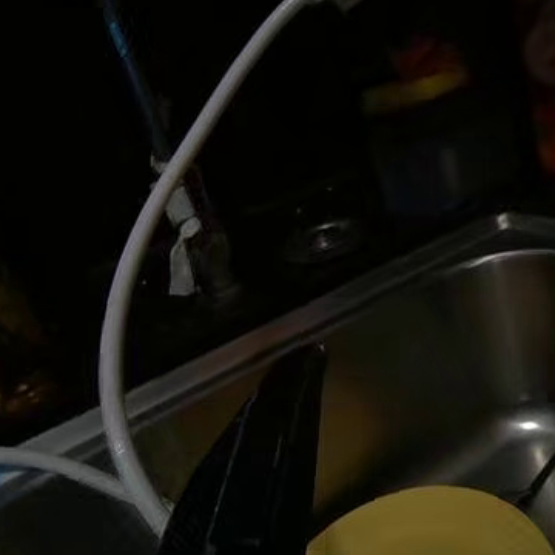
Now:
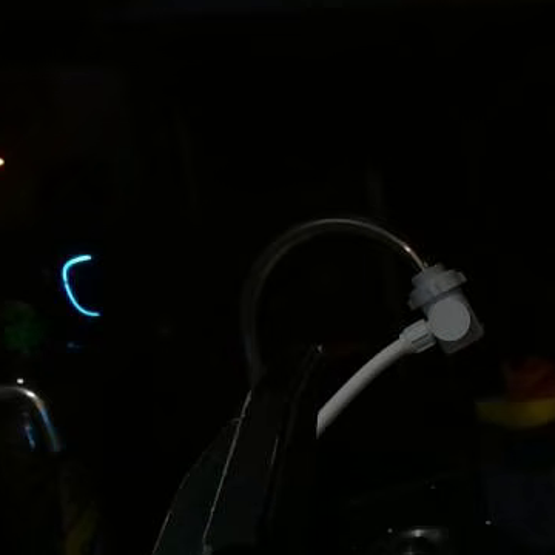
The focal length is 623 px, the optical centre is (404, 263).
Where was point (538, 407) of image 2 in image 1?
[426, 84]
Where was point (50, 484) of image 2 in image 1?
out of view
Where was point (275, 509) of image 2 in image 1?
on the gripper
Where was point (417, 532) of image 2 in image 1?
[324, 226]
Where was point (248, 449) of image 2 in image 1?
on the gripper
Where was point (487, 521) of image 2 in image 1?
[386, 207]
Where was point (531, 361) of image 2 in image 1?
[413, 40]
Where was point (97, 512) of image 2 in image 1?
out of view
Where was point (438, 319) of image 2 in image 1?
out of view
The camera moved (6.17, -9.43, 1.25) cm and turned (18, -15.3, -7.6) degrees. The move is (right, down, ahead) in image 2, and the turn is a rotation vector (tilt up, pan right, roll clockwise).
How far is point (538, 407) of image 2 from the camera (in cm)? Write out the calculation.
Same point in image 1: (426, 84)
Lens distortion: small
With the camera's turn undone = (426, 84) rotated by (-18, 15.3, 7.6) degrees = (606, 297)
Shift in y = 297 - 407 = -110 px
Pixels from centre = 297 - 263 = 34 px
Depth = (focal length · move down - pixels from centre · move ahead) / shift = (623 · (-9.43) - 34 · 1.25) / (-110) = (-5874.89 - 42.5) / (-110) = -5917.39 / (-110) = 53.8 cm
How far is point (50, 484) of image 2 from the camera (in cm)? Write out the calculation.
Same point in image 1: out of view, so can't triangulate
Estimated depth ≈ 42.8 cm
